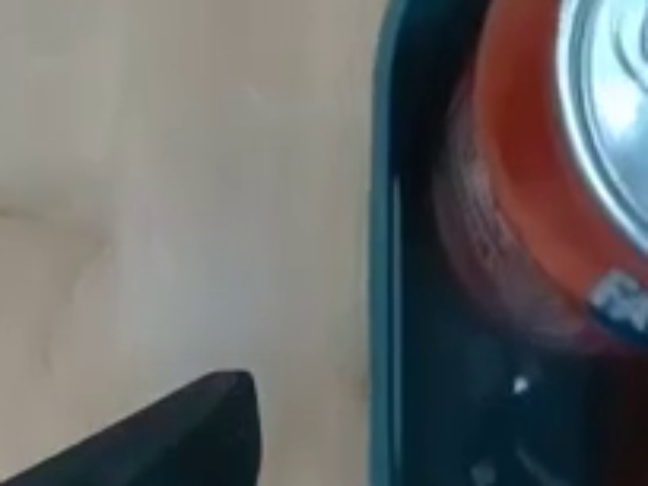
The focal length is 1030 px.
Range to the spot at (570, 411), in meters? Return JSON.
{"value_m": 0.223}
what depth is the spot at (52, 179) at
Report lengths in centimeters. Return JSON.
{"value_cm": 23.3}
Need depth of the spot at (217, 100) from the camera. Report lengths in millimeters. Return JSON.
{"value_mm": 234}
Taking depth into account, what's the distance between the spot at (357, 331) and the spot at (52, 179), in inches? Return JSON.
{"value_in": 2.8}
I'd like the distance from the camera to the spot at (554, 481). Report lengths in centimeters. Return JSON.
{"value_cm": 22.1}
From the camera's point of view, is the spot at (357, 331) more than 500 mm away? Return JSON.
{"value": false}
